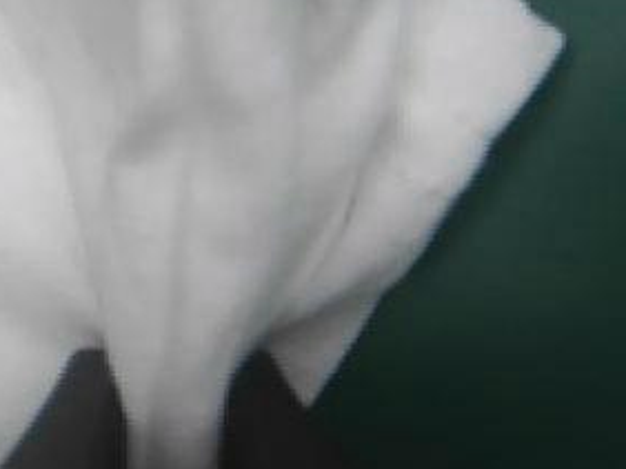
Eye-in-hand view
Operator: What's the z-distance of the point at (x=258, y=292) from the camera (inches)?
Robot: About 4.2 inches from the camera.
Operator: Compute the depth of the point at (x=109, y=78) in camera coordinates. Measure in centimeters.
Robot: Around 11.6 centimeters.
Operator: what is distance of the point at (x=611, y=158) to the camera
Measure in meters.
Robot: Depth: 0.109 meters.
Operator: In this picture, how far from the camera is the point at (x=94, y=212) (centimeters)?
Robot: Somewhere near 11.5 centimeters.
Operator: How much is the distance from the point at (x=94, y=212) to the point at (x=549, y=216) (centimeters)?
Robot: Approximately 4.6 centimeters.
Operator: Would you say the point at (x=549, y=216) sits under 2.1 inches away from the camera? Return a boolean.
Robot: false
